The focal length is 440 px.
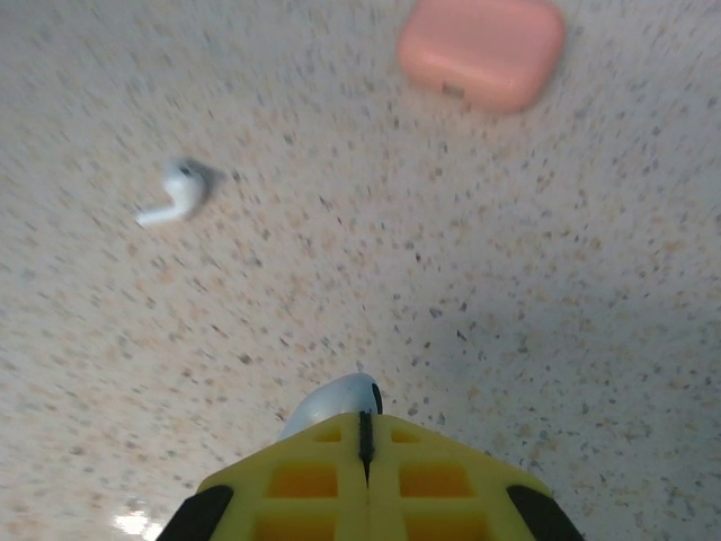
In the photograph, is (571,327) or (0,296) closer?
(571,327)

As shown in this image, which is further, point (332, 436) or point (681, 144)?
point (681, 144)

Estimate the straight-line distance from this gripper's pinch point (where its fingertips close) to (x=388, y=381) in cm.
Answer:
6.0

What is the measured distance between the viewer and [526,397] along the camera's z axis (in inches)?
5.70

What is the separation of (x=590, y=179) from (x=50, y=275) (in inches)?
8.54

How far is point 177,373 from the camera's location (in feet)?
0.534

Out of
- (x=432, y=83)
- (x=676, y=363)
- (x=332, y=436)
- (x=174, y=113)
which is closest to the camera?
(x=332, y=436)

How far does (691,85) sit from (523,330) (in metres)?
0.115

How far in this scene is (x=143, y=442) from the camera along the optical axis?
15.8cm

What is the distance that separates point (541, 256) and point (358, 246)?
0.215 feet

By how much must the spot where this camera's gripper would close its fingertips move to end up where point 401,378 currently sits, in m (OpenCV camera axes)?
(0.012, 0.001, 0.059)

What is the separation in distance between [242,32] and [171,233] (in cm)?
10.0

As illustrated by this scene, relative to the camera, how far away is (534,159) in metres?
0.166

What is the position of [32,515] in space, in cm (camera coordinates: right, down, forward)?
(-11.8, 8.6, 15.6)

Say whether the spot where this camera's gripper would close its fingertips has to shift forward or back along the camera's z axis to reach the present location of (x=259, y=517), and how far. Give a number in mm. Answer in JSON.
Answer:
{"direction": "back", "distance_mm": 36}

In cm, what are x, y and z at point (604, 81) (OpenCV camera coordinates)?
(9.4, -7.5, 17.0)

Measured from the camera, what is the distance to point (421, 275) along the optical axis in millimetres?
160

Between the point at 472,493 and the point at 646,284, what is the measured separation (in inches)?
4.74

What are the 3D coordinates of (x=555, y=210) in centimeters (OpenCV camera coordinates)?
(7.0, -2.4, 15.9)

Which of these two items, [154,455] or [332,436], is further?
[154,455]

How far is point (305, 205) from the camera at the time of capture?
17.3 cm

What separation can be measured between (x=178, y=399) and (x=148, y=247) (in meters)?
0.063

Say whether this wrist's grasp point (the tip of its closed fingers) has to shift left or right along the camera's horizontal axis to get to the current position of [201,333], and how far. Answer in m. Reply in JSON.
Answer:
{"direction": "left", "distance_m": 0.062}

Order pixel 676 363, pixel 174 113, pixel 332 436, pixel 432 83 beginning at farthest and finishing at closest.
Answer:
pixel 174 113 → pixel 432 83 → pixel 676 363 → pixel 332 436

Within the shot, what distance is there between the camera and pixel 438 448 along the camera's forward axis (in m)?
0.074

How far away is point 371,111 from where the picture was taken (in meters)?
0.180

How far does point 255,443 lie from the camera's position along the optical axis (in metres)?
0.153
